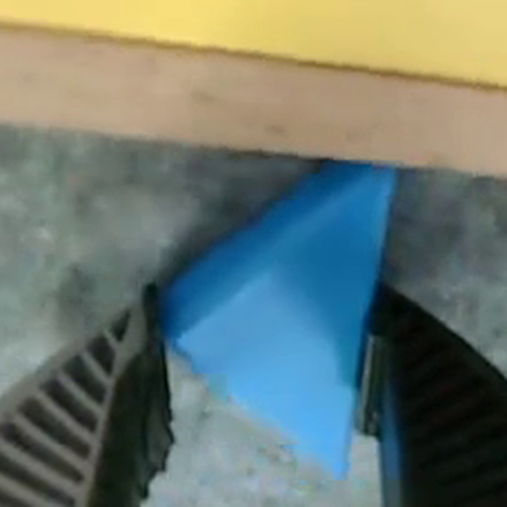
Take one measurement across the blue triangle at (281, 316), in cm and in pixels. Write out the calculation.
Real size ≈ 2.5 cm
Edge pixels: (159, 307), (372, 323)
Apparent size = √((372 - 159)² + (323 - 307)²) = 214 px
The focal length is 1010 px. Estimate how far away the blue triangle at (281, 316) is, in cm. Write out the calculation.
Distance = focal length · real size / apparent size = 1010 · 2.5 / 214 = 11.8 cm
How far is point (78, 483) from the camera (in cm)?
9.5
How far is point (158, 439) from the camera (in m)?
0.115
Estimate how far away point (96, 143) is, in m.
0.108
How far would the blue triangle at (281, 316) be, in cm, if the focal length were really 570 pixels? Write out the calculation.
Distance = focal length · real size / apparent size = 570 · 2.5 / 214 = 6.7 cm
